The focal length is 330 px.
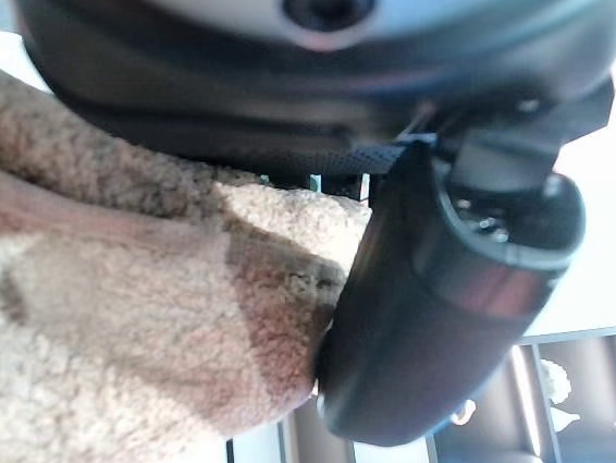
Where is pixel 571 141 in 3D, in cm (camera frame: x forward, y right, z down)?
(5.7, 4.6, -1.6)

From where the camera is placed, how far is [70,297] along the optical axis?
6.4 centimetres

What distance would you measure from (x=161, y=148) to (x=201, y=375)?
0.047 metres

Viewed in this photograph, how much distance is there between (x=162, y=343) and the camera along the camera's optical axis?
0.067m

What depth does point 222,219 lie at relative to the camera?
7.1 centimetres

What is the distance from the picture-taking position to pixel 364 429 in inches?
2.71

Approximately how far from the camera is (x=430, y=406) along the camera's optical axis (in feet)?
0.208

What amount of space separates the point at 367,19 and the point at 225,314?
5.8 cm

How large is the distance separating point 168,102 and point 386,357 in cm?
5.9

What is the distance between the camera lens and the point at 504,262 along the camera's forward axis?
0.046m

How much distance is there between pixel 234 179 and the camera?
7.4 cm

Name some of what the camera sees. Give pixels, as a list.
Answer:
- cloth [121,353]

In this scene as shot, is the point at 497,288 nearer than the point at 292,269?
Yes

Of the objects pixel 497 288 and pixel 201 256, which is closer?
pixel 497 288

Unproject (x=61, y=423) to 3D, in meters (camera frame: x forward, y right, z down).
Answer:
(0.061, -0.047, 0.036)

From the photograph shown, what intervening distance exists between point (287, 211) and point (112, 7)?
4.5 cm

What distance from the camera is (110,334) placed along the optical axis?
6.6cm
